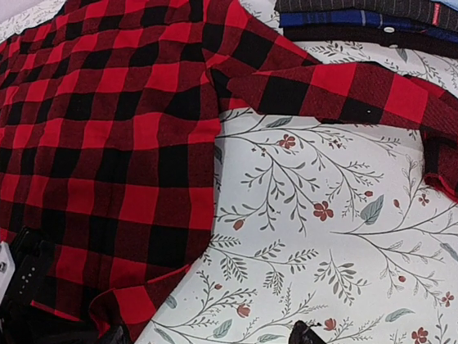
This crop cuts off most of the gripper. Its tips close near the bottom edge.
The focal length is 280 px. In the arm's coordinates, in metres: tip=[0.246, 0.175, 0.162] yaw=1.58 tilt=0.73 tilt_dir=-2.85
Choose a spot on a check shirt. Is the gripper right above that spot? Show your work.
Check shirt: pixel (96, 106)
Spot straight below the gripper: (248, 294)
Gap right in the image: about -0.177 m
Gap up in the image: about 0.224 m
Image right, in the arm's axes = (cos(yaw), sin(yaw)) = (cos(1.58), sin(1.58)) = (-0.009, 1.000)
Image up, in the arm's axes = (-sin(yaw), cos(yaw)) = (-1.000, -0.009)
Move = gap right * image right + gap up * image up = -0.177 * (-0.009, 1.000) + 0.224 * (-1.000, -0.009) = (-0.222, -0.179) m
New position = tip + move = (0.246, 0.175) + (-0.222, -0.179) = (0.024, -0.004) m
Length of the move = sqrt((-0.222)^2 + (-0.179)^2) = 0.285 m
Lined up (within 0.02 m)? 0.285 >= 0.02, so no
